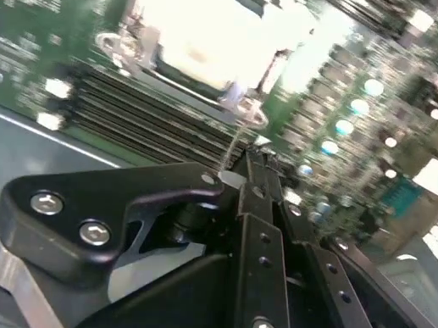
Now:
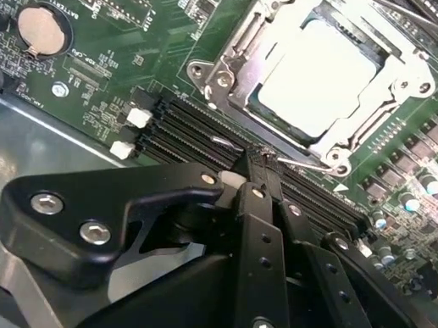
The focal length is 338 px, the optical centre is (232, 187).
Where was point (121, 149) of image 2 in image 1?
[49, 121]
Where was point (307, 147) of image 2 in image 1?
[219, 102]
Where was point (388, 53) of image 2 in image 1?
[266, 2]
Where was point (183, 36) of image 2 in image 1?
[87, 11]
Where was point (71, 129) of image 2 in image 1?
[9, 111]
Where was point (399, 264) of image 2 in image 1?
[339, 214]
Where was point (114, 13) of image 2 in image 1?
out of view
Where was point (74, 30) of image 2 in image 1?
out of view
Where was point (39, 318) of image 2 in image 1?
on the gripper
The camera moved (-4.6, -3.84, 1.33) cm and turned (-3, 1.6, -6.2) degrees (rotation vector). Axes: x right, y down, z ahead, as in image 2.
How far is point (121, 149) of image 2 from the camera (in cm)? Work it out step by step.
Match in image 1: (49, 121)
Lens distortion: small
Without the rotation = (49, 121) rotated by (3, -1.6, 6.2) degrees = (44, 81)
Shift in x = 44 - 121 = -77 px
Pixels from centre = 44 - 232 = -188 px
Depth = (focal length · move right - pixels from centre · move ahead) / shift = (338 · (-4.6) - (-188) · 1.33) / (-77) = (-1554.8 - (-250.04)) / (-77) = -1304.76 / (-77) = 16.9 cm
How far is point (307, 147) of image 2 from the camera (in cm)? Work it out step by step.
Match in image 1: (219, 102)
Lens distortion: small
Without the rotation = (219, 102) rotated by (3, -1.6, 6.2) degrees = (220, 81)
Shift in x = 220 - 307 = -87 px
Pixels from centre = 220 - 232 = -12 px
Depth = (focal length · move right - pixels from centre · move ahead) / shift = (338 · (-4.6) - (-12) · 1.33) / (-87) = (-1554.8 - (-15.96)) / (-87) = -1538.84 / (-87) = 17.7 cm
